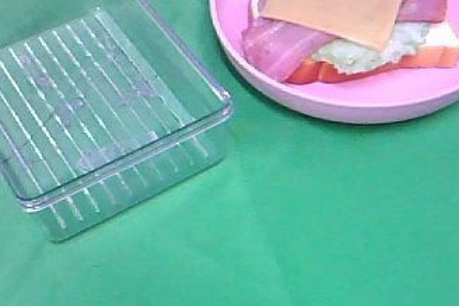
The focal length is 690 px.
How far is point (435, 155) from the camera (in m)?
0.444
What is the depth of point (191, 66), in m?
0.426
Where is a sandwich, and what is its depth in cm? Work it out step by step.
Location: (340, 16)
Opposite edges: (250, 17), (445, 9)
Apparent size = sqrt((445 - 250)^2 + (17 - 9)^2) = 195 px
Actual size ≈ 13.3 cm
Depth = focal length * actual size / apparent size = 690 * 13.3 / 195 = 47.1 cm
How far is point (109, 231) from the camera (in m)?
0.414
